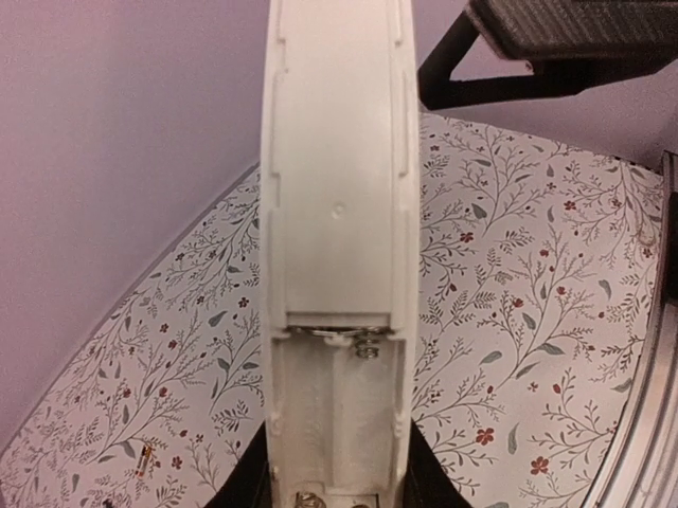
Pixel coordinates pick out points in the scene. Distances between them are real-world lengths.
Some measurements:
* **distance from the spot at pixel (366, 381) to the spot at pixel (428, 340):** 33 cm
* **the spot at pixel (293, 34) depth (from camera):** 6 cm
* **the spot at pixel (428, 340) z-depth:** 38 cm
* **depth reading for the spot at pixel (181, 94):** 57 cm
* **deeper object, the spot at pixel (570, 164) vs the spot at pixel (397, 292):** the spot at pixel (570, 164)
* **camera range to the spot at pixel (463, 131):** 60 cm
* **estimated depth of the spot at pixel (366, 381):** 7 cm
